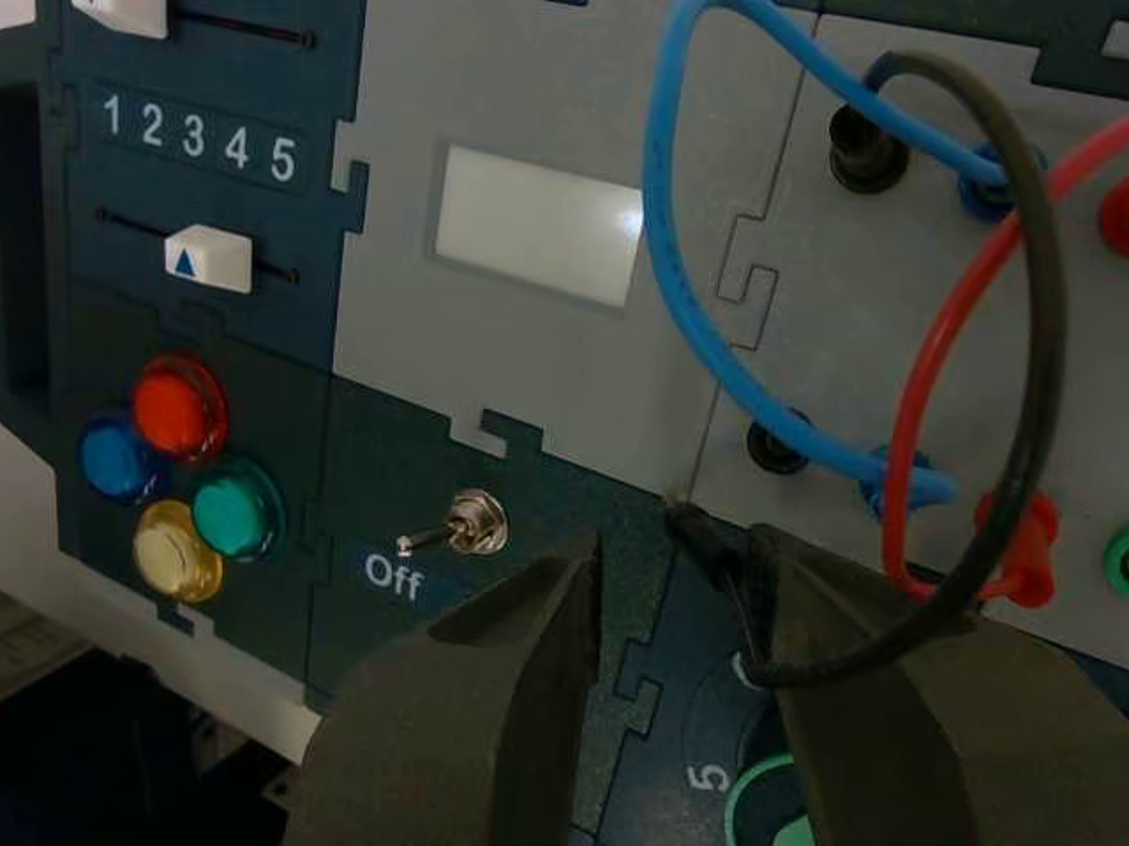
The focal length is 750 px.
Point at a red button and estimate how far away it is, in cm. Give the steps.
Location: (179, 395)
Edge pixels: (179, 356), (179, 457)
Size in the image = 457 - 356 = 101 px
Real size ≈ 2.8 cm
Distance from the camera = focal length · real size / size in the image = 750 · 2.8 / 101 = 20.8 cm
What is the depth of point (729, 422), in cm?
15.5
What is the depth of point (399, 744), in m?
0.07
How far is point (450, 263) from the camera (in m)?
0.17
